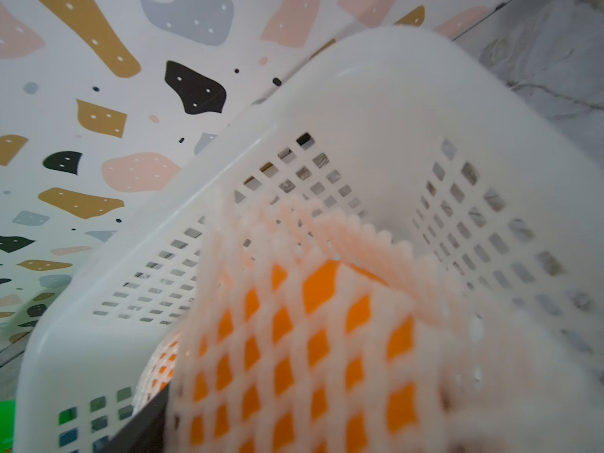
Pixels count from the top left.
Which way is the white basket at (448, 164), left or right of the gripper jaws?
right
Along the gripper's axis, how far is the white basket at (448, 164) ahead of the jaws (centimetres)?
approximately 2.7 centimetres
